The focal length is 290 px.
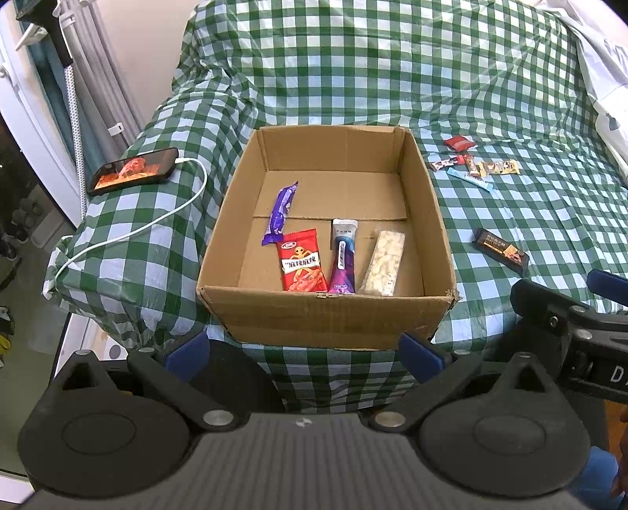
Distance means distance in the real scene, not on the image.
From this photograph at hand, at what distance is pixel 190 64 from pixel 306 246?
699 millimetres

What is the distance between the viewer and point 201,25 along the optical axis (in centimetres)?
54.2

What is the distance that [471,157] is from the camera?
1.888 feet

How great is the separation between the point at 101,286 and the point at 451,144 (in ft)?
2.471

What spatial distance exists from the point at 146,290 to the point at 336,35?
71.6 centimetres

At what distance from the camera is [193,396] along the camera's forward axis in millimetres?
66

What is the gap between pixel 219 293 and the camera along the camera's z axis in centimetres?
30.0

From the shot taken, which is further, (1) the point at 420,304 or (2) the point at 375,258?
(2) the point at 375,258

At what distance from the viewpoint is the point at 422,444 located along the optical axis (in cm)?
4.8

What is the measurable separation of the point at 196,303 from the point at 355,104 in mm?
631

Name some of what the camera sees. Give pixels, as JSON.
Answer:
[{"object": "white cable", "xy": [137, 231]}]

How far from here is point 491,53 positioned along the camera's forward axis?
0.538 metres

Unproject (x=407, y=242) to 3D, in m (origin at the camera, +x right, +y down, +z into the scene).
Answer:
(0.159, -0.030, 0.436)

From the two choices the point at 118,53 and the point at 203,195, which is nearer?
the point at 203,195

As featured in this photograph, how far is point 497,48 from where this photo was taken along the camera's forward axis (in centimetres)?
52.3

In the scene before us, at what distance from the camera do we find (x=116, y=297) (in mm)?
285

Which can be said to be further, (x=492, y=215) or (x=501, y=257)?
(x=492, y=215)

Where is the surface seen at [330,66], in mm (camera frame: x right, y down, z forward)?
(64, -507, 632)
